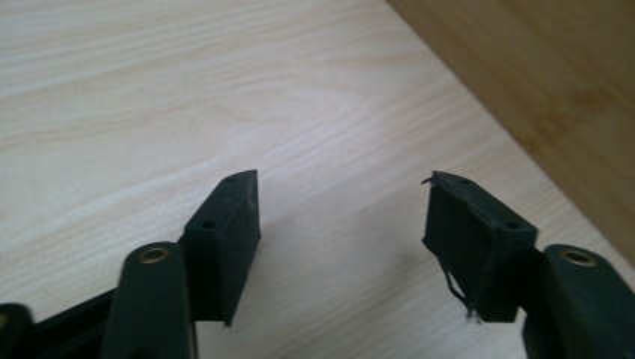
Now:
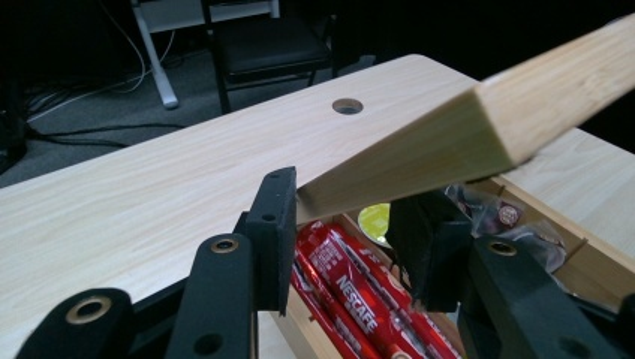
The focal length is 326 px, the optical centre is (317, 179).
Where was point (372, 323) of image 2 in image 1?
out of view
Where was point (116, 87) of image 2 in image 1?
out of view
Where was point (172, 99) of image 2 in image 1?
out of view
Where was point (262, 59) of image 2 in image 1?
out of view
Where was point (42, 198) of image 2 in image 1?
out of view
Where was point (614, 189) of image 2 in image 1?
out of view
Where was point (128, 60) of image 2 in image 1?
out of view
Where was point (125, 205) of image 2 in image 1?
out of view
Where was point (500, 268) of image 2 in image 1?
on the gripper
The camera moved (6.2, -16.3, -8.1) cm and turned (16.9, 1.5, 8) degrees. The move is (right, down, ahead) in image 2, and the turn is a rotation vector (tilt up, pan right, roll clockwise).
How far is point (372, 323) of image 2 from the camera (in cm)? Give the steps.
In image 1: out of view, so can't triangulate
Depth by eye ~ 19.9 cm
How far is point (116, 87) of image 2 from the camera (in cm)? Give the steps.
In image 1: out of view, so can't triangulate
Depth by eye ~ 181.3 cm
